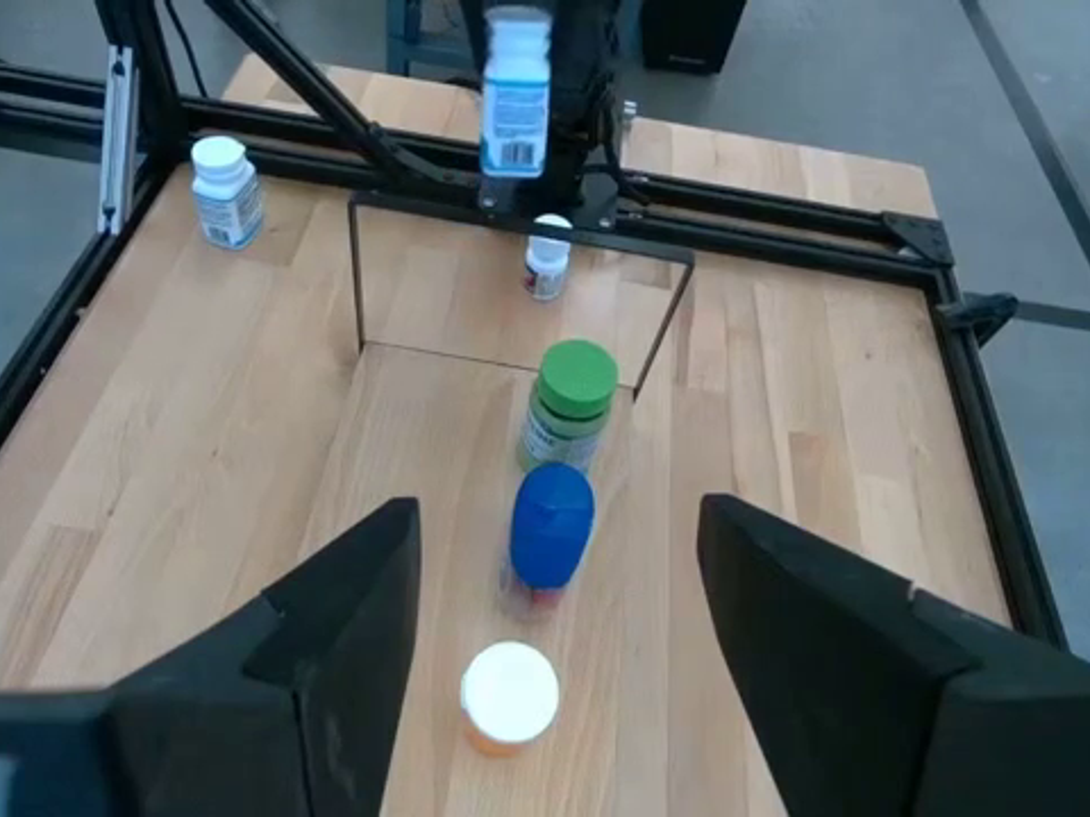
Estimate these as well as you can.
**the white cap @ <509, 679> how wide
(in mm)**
44mm

